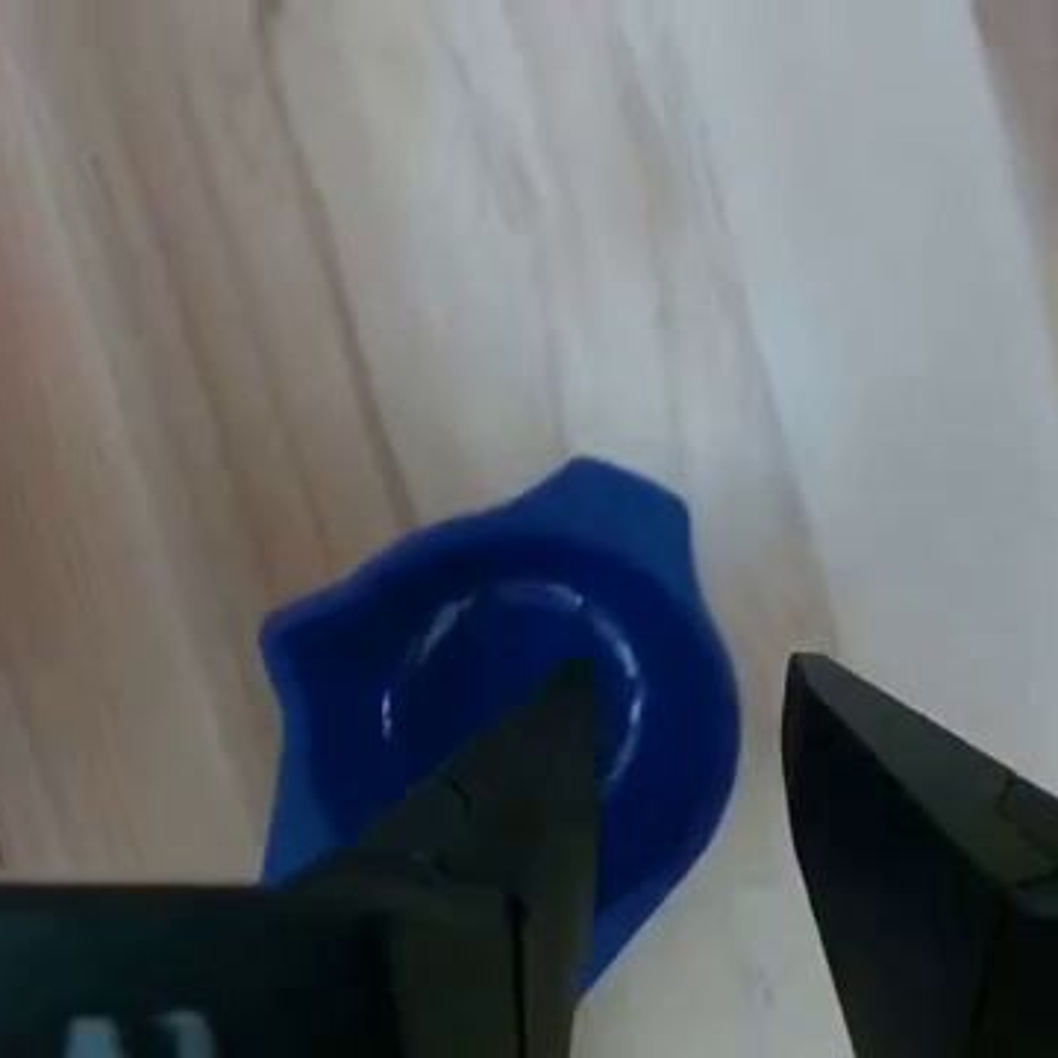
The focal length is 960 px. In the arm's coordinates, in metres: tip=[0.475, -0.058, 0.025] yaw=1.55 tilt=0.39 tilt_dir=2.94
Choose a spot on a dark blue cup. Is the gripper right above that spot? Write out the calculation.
Dark blue cup: pixel (545, 583)
Going straight down, the gripper lands at: (684, 686)
Gap right in the picture ~ -0.017 m
Gap up in the picture ~ 0.013 m
Picture right, in the arm's axes = (cos(yaw), sin(yaw)) = (cos(1.55), sin(1.55)) = (0.021, 1.000)
Picture up, in the arm's axes = (-sin(yaw), cos(yaw)) = (-1.000, 0.021)
Move = gap right * picture right + gap up * picture up = -0.017 * (0.021, 1.000) + 0.013 * (-1.000, 0.021) = (-0.013, -0.017) m
Target = tip + move = (0.475, -0.058) + (-0.013, -0.017) = (0.462, -0.075) m
Distance to move = sqrt((-0.013)**2 + (-0.017)**2) = 0.021 m
Lined up (within 0.02 m)? 0.021 >= 0.02, so no
